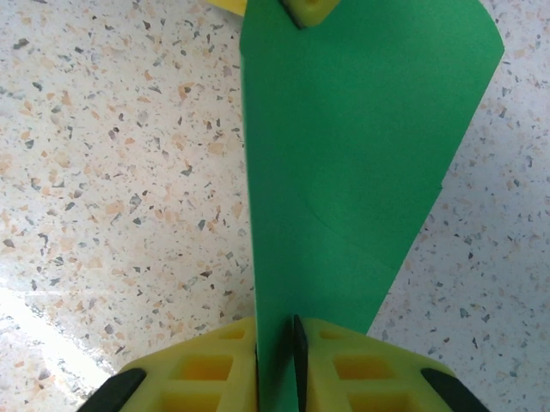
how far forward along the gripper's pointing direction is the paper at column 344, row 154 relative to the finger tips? Approximately 1.6 in.
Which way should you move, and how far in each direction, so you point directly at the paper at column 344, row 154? 0.8 in right / 1.5 in up.
